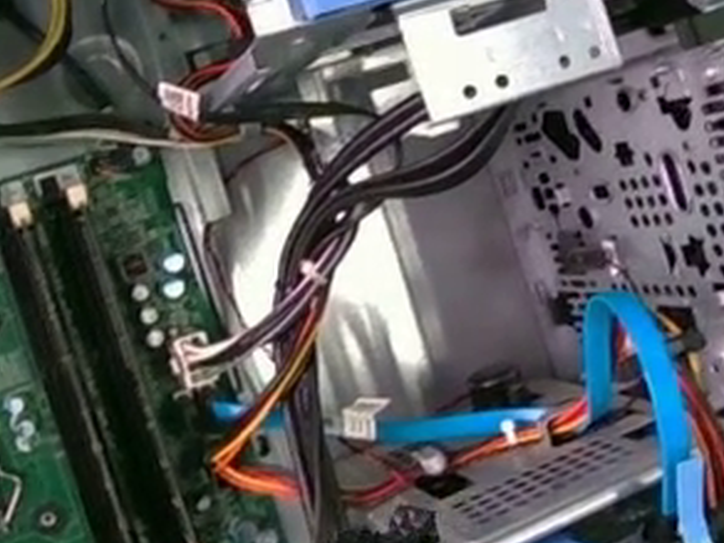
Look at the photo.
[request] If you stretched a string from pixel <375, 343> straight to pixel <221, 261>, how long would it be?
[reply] 76mm
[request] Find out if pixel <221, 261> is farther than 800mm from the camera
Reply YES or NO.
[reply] NO
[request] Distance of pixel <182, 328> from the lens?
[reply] 369mm
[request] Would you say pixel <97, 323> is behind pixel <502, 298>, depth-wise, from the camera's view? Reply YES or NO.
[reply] NO
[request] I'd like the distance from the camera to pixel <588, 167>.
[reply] 387mm
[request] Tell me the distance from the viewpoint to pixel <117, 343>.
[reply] 361mm
